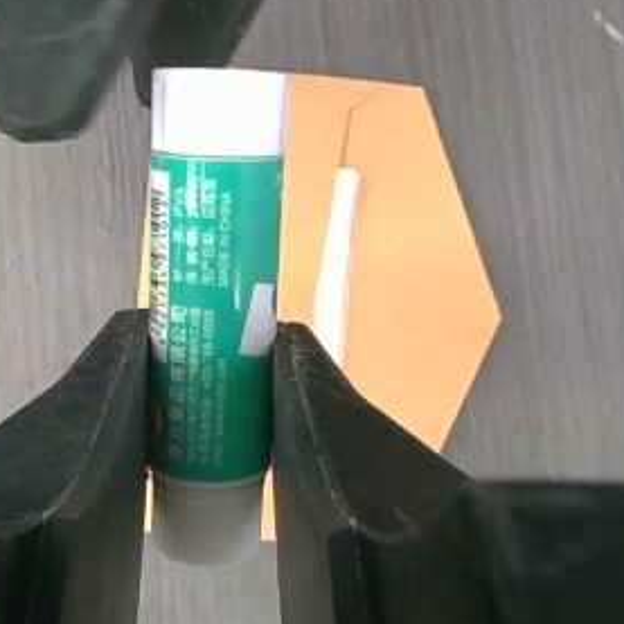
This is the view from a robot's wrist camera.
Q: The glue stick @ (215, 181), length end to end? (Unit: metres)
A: Around 0.072 m.
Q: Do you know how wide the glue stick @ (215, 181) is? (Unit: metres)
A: Around 0.018 m.
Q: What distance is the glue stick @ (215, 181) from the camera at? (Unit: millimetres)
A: Around 120 mm.
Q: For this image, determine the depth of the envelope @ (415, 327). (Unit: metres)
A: Around 0.416 m.
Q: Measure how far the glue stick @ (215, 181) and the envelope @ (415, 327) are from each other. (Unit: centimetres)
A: Around 31.3 cm.
